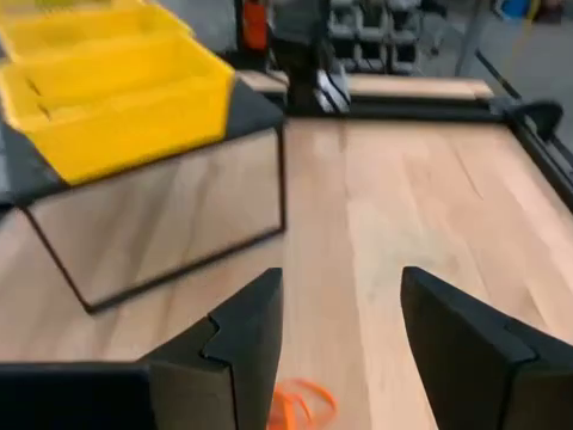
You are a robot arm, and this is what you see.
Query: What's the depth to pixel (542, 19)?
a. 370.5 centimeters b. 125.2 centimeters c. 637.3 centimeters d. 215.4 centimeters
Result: a
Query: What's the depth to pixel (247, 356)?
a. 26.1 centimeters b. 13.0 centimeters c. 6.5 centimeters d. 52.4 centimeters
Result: c
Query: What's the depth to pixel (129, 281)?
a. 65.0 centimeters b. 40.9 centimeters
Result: b
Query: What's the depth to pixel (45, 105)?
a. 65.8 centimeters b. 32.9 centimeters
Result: b
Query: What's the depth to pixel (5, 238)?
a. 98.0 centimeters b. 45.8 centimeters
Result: b
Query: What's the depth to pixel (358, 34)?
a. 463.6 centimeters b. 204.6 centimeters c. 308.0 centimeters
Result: b
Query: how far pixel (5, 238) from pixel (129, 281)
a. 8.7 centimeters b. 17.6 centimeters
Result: b
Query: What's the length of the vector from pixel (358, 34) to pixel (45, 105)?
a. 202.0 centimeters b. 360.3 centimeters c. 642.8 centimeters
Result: a
